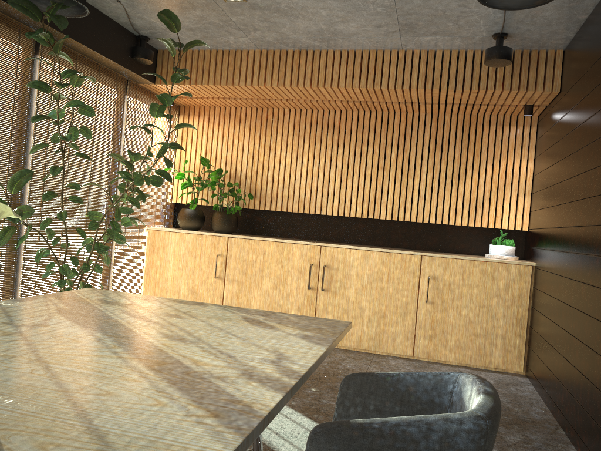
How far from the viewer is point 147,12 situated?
5279mm

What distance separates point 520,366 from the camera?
231 inches

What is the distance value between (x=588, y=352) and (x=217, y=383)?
3.09 m

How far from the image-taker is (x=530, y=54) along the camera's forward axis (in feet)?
17.9

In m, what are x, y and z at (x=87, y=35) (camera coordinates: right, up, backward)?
(-2.13, 1.90, -5.20)

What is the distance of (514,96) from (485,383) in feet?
14.7

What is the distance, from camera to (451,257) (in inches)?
239

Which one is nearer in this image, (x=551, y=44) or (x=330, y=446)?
(x=330, y=446)

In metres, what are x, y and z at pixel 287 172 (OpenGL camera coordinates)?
(-0.18, 0.74, -7.21)

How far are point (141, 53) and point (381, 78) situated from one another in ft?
9.01

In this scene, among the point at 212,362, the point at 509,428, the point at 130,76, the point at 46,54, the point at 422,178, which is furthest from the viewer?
the point at 422,178

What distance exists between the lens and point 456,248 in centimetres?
684

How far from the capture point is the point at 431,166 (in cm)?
674

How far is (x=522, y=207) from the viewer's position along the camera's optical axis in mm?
6466

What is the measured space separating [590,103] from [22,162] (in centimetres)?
499

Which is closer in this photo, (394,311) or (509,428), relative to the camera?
(509,428)

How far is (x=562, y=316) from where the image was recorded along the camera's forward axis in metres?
4.52

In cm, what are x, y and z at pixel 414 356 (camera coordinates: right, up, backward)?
(134, -155, -616)

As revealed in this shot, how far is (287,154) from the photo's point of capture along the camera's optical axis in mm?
7215

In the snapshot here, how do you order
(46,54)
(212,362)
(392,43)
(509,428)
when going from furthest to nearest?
(392,43) → (46,54) → (509,428) → (212,362)

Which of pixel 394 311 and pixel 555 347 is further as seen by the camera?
pixel 394 311

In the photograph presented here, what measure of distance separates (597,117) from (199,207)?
534 cm

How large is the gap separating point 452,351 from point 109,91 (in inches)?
196
